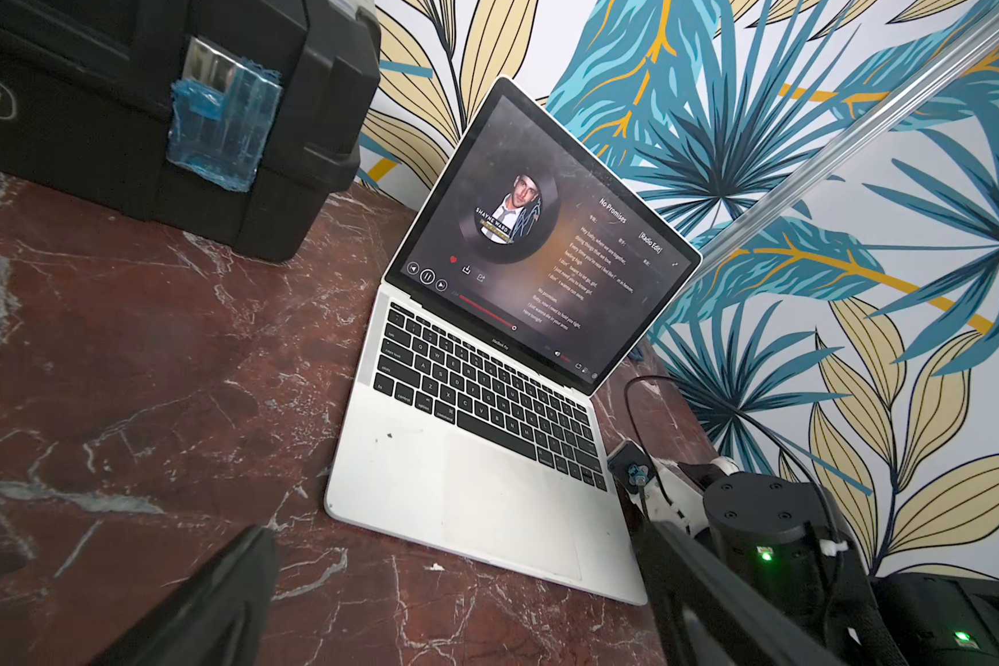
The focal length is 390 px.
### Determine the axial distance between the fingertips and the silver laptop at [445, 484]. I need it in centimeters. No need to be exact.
About 15 centimeters, forward only.

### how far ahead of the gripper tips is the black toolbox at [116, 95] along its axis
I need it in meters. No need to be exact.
Close to 0.18 meters.

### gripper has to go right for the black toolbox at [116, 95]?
Nope.

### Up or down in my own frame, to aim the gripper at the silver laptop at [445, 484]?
Go down.

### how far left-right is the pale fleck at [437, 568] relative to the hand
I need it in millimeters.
It comes to 14 millimeters to the left.

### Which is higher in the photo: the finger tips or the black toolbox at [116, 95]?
The black toolbox at [116, 95] is higher in the photo.

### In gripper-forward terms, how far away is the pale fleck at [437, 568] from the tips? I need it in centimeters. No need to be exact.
10 centimeters.

